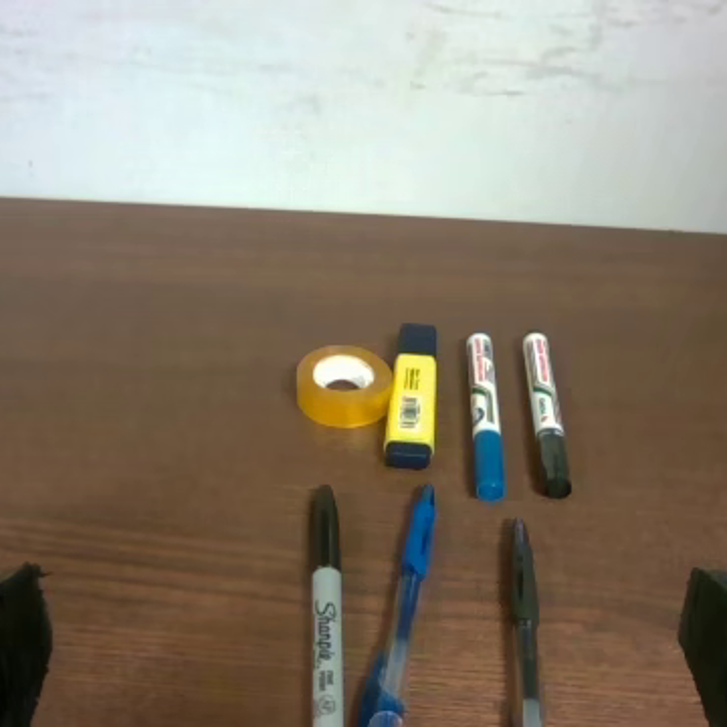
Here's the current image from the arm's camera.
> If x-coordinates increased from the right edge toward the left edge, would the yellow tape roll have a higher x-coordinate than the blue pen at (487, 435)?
Yes
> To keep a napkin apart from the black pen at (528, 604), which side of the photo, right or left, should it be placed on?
Left
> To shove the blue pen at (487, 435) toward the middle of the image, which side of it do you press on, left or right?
Right
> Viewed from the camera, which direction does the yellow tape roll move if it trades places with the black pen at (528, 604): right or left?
Right
